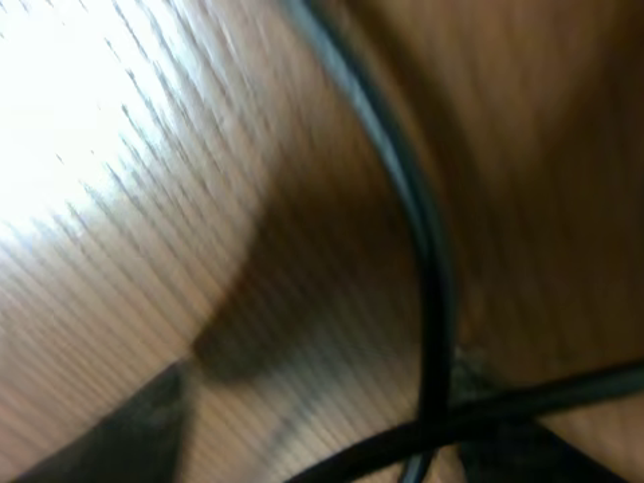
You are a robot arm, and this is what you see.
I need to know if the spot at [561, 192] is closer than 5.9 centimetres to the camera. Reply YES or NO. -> NO
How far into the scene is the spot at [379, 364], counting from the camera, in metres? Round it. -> approximately 0.10 metres
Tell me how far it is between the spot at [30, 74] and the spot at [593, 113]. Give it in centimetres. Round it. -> approximately 9 centimetres
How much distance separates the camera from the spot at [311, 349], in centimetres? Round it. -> approximately 10 centimetres
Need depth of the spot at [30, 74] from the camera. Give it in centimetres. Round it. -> approximately 6 centimetres
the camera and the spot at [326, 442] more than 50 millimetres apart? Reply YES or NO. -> YES
